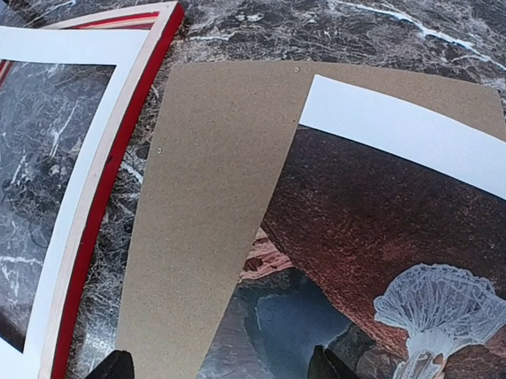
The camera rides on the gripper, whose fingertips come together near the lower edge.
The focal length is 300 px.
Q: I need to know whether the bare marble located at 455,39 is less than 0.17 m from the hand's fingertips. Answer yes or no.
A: No
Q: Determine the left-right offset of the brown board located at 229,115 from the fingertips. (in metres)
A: 0.007 m right
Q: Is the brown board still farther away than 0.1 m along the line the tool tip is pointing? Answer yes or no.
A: Yes
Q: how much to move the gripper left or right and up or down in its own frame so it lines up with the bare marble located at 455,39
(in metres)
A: 0.224 m right, 0.153 m up
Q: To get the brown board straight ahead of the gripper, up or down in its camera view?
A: Up
